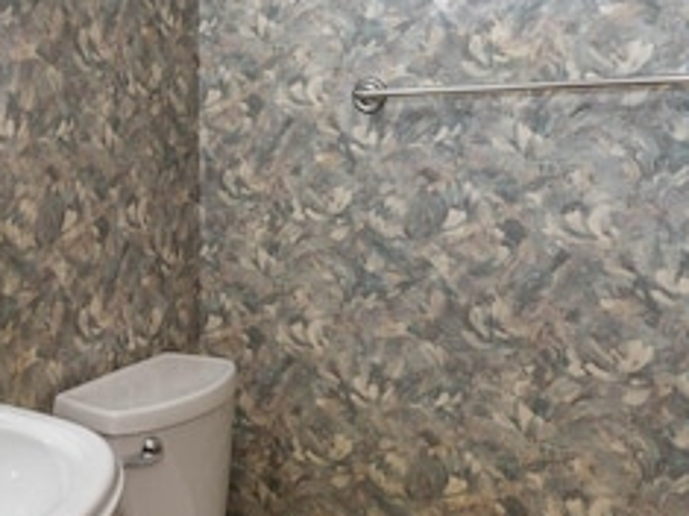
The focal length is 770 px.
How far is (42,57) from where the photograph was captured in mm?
1318

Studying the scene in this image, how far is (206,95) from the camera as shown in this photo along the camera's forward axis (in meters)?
1.86

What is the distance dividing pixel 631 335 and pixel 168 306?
3.03 ft

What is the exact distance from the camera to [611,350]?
167cm

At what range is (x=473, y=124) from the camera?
1.69 meters

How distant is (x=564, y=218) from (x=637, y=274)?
0.16 metres

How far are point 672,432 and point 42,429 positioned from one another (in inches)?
47.2

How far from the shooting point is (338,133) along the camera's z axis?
69.9 inches

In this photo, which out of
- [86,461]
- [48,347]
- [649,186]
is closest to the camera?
[86,461]

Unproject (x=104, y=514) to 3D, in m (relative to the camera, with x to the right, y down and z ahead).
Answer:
(-0.25, 0.26, 0.76)

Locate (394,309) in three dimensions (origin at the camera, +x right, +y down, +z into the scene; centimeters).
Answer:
(8, 11, 177)

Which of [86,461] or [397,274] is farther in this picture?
[397,274]

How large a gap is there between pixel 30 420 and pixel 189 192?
3.28 ft

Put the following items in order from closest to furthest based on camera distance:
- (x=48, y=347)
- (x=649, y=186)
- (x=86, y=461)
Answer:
1. (x=86, y=461)
2. (x=48, y=347)
3. (x=649, y=186)

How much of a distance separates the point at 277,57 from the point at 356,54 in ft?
0.62

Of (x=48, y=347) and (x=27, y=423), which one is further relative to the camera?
(x=48, y=347)

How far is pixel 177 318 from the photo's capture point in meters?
1.81

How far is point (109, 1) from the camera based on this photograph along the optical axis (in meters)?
1.50

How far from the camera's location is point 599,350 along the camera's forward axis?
167 cm

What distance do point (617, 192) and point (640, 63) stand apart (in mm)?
242

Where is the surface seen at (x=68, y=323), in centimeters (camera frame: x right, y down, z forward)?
(-54, 13, 143)

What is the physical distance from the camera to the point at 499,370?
67.6 inches
